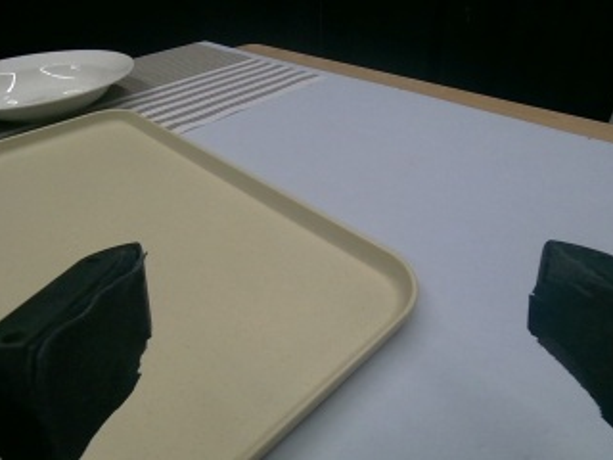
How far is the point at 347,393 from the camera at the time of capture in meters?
0.179

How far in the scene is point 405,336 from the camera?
203 millimetres

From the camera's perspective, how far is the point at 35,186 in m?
0.323

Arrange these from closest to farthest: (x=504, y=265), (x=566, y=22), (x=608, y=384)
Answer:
(x=608, y=384) → (x=504, y=265) → (x=566, y=22)

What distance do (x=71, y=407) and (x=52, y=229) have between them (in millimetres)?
258

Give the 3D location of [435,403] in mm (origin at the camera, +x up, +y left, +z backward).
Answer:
(-73, -54, -175)

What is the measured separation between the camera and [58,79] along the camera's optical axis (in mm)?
506

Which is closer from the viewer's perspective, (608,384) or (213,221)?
(608,384)

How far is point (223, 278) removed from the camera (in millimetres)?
235

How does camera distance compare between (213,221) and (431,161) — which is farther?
(431,161)

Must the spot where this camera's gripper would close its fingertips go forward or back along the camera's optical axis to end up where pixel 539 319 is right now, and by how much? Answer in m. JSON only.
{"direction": "back", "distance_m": 0.024}

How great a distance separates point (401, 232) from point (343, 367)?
0.382ft

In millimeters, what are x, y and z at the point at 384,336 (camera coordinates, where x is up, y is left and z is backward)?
(-48, -35, -189)

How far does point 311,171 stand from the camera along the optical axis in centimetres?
33.4

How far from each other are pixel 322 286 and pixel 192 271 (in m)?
0.076

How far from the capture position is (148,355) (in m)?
0.195

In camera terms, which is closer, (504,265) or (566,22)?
(504,265)

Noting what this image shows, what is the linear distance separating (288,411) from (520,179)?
0.251 metres

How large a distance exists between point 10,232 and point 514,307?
1.030 ft

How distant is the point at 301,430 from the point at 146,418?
6.4 cm

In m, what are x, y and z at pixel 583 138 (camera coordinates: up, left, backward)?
(0.081, -0.246, -0.370)

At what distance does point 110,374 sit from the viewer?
0.230 ft

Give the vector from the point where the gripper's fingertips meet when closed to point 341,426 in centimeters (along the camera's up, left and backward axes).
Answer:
(-7.3, -0.6, -5.5)

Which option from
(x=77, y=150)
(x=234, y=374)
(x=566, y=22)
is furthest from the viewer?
(x=566, y=22)

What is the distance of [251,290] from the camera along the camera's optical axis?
0.746 feet

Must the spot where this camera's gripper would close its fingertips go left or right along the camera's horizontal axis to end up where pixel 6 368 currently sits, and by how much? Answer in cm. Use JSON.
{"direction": "left", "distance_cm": 4.7}

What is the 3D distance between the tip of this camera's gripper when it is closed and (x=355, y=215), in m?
0.174
